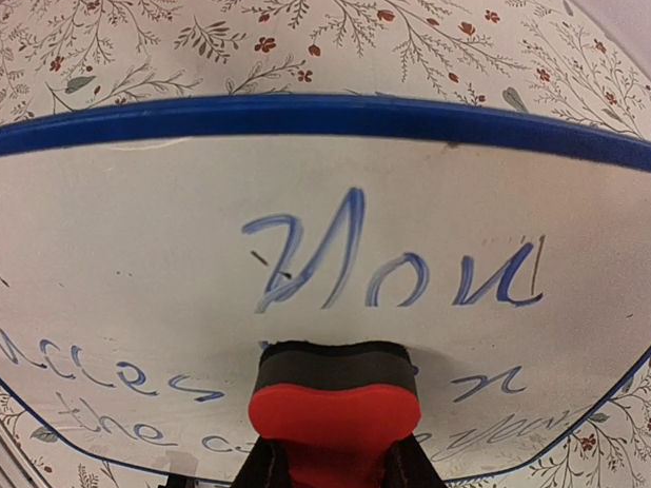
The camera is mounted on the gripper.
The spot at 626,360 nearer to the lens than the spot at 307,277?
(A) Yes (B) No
B
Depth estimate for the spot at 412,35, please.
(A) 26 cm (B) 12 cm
A
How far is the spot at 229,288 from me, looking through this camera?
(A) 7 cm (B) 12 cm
A
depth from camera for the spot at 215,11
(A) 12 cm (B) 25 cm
B
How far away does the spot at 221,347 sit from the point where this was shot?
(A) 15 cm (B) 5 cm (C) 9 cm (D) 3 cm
C
